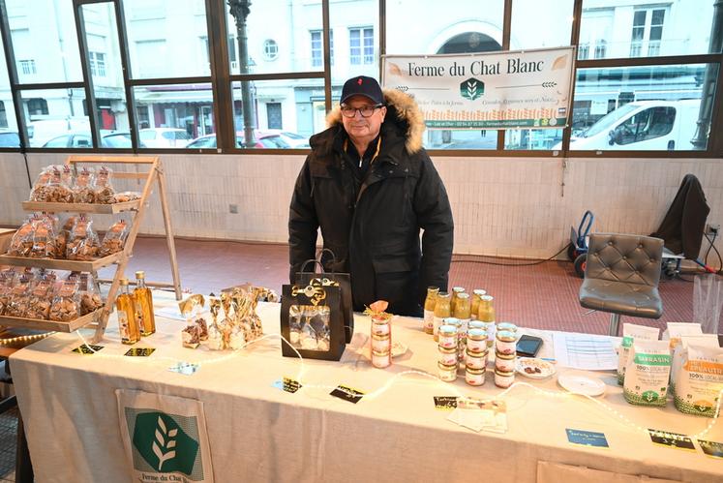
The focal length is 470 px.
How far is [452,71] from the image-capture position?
16.1 ft

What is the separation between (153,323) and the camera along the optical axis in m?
1.84

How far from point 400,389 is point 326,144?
1.05 m

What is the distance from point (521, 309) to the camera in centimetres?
379

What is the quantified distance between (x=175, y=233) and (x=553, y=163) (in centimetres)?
475

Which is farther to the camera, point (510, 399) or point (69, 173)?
point (69, 173)

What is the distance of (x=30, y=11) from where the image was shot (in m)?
6.33

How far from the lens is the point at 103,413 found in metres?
1.60

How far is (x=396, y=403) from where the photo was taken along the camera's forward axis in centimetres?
134

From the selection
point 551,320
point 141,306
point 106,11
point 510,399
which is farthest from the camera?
point 106,11

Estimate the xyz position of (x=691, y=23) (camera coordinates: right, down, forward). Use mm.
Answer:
(3077, -2030, 4387)

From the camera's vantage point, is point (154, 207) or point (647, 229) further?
point (154, 207)

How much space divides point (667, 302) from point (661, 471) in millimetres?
3342

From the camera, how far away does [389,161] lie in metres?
1.88

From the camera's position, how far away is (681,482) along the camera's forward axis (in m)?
1.09

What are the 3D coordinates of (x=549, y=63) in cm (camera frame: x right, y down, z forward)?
(183, -174, 460)

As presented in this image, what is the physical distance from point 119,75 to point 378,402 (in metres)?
6.27

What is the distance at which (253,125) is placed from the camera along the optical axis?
19.0 ft

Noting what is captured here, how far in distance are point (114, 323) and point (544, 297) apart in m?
3.33

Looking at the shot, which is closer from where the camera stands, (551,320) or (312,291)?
(312,291)

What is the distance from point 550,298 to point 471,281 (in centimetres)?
72

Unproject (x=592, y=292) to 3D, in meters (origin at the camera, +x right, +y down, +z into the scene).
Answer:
(1.33, 0.29, 2.70)

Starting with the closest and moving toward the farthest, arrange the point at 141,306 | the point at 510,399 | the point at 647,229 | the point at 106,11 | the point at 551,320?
the point at 510,399 → the point at 141,306 → the point at 551,320 → the point at 647,229 → the point at 106,11
